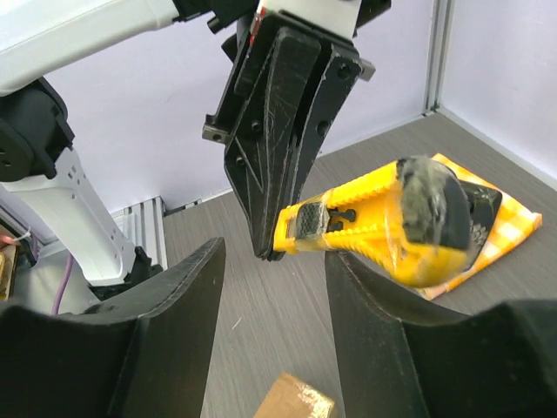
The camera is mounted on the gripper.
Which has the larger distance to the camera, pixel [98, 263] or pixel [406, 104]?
Pixel [406, 104], by depth.
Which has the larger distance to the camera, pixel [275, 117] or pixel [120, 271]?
Pixel [120, 271], by depth.
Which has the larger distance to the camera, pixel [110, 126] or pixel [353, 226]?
Pixel [110, 126], by depth.
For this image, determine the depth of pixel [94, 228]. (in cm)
Roughly 41.1cm from the viewpoint.
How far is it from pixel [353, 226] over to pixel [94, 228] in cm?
Around 38.8cm.
